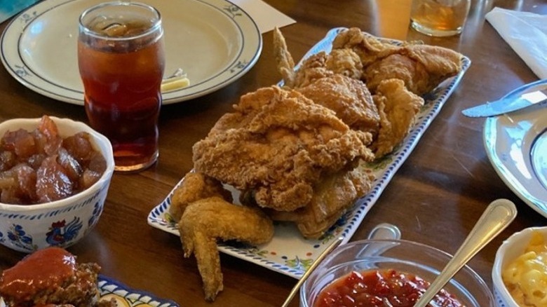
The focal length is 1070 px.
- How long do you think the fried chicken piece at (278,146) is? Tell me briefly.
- About 154 mm.
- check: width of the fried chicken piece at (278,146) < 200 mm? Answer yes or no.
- yes
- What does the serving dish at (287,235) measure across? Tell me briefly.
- About 157 mm across.
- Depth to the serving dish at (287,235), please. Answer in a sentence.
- I'd say 925 mm.
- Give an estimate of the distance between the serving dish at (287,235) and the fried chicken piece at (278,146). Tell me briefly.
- Estimated: 78 mm.
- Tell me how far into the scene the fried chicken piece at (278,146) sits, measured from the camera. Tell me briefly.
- Roughly 932 mm.
